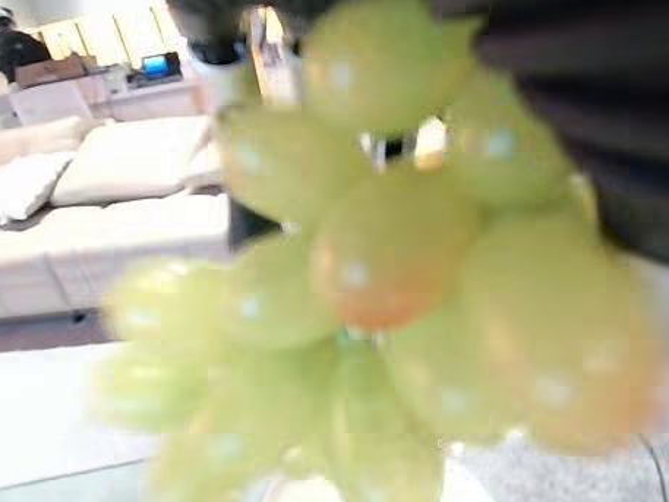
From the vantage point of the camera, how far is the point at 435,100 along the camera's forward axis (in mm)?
71

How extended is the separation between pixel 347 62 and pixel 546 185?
0.115 feet

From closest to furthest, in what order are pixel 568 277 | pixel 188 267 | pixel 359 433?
pixel 568 277 < pixel 359 433 < pixel 188 267

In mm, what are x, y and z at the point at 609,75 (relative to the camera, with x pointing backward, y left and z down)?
(-55, -34, -22)

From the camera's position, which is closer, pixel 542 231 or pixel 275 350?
pixel 542 231

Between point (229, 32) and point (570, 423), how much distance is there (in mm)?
90

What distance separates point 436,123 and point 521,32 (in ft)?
0.068

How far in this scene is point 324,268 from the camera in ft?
0.251

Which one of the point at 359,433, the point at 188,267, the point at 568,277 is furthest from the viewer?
the point at 188,267

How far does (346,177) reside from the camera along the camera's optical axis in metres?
0.077

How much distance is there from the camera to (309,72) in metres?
0.074

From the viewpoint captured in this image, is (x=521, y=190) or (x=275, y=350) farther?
(x=275, y=350)

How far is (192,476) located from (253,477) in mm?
13

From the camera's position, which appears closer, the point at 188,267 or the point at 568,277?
the point at 568,277

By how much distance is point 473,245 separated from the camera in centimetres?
6.9

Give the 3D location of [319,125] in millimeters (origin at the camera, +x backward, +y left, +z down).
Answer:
(-77, 3, -21)

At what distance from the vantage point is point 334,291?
3.02 inches

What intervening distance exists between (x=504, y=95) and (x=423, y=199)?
0.062 feet

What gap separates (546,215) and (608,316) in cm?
1.7

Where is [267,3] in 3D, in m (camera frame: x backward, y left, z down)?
(-0.078, 0.011, -0.042)

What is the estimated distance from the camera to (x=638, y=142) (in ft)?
0.159

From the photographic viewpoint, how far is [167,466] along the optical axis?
0.289 ft

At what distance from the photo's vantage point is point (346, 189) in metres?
0.077
